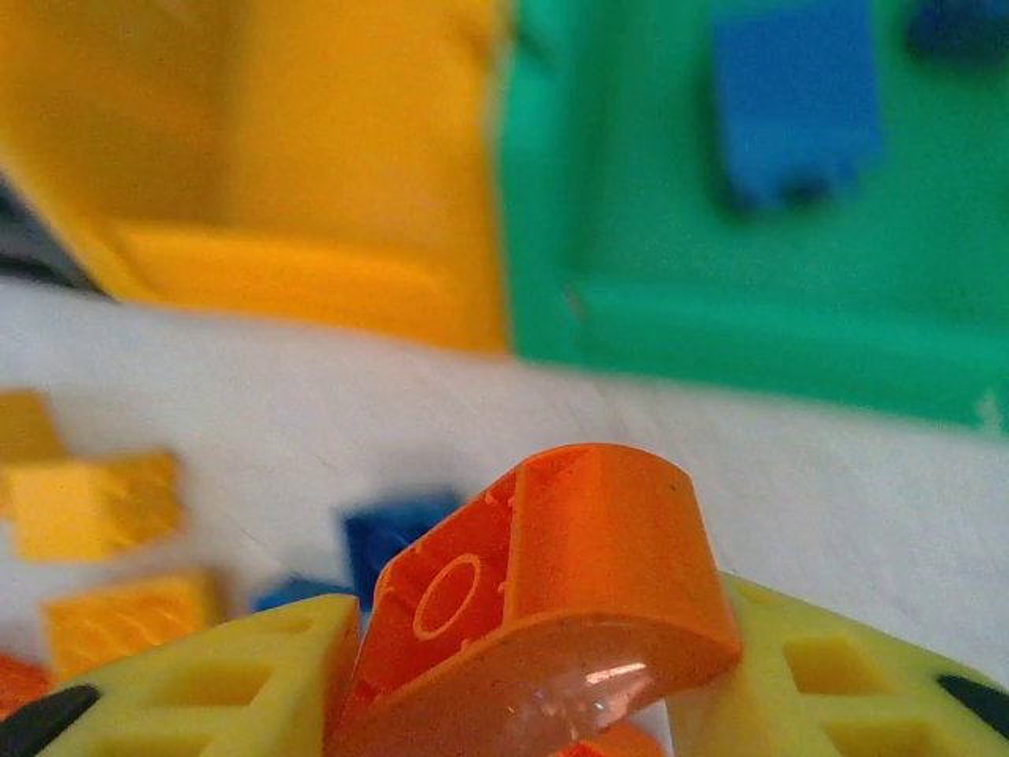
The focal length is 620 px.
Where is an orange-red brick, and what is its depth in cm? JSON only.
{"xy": [536, 600], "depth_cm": 6.3}
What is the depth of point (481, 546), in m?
0.082
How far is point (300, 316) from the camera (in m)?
0.166
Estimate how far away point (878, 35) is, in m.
0.157
